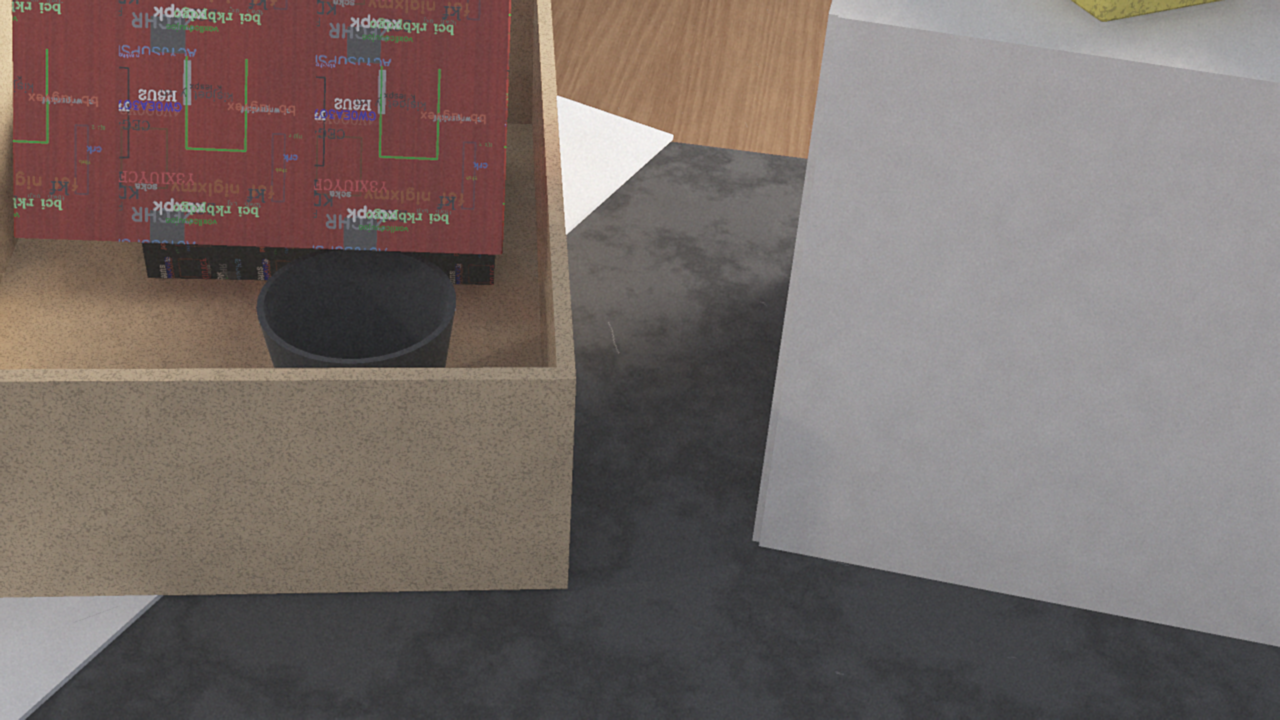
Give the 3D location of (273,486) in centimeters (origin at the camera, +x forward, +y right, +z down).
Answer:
(63.8, -14.9, 5.2)

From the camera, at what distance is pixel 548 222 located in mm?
706

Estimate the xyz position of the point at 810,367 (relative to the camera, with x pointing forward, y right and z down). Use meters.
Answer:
(0.651, 0.071, 0.003)

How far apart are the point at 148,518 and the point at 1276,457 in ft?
1.51

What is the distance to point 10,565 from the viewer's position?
2.149 ft

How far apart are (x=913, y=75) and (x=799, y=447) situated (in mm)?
185

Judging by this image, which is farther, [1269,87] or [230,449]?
[230,449]

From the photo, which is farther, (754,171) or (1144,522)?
(754,171)

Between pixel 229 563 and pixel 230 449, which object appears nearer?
pixel 230 449

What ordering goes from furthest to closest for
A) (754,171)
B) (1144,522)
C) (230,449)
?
1. (754,171)
2. (1144,522)
3. (230,449)

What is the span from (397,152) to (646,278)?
22.1 cm

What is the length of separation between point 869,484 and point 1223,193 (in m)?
0.20

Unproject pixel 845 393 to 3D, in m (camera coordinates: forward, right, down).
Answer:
(0.655, 0.086, 0.014)

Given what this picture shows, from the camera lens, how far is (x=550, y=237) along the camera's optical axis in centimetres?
68.8

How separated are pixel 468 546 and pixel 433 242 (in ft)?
0.45

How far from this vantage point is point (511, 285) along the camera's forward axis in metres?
0.86

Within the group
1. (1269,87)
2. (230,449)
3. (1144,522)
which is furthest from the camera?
(1144,522)

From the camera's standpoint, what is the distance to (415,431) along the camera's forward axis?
62.5 centimetres

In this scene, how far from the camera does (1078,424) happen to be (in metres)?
0.64

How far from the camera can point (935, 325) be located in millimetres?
625

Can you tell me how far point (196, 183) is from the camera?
683 millimetres

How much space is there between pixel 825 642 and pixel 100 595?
12.29 inches

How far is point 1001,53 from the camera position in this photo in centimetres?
54.8
